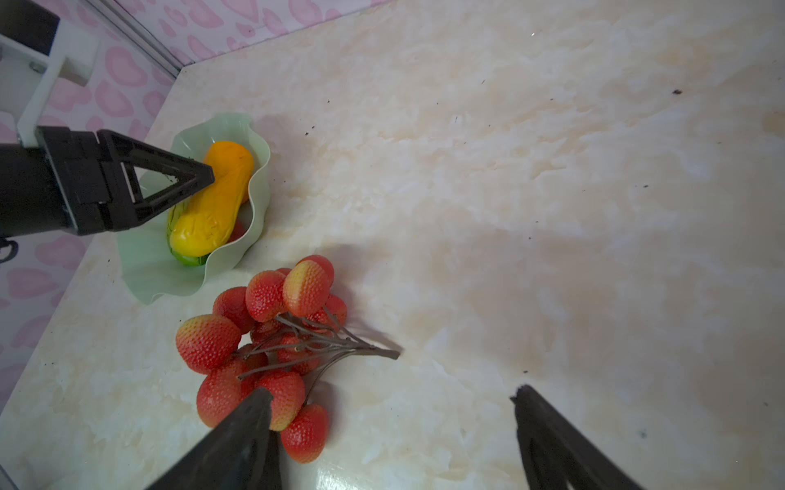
**Which way, left or right, should you tell someone standing behind the camera and facing the same way to turn so the pale green fruit bowl seen at (153, 272) is straight ahead? Answer in JSON.**
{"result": "left"}

**In the picture, is moving to the pale green fruit bowl seen at (153, 272) from the centre a move towards or away from the right edge? Answer in JSON.**
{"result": "away from"}

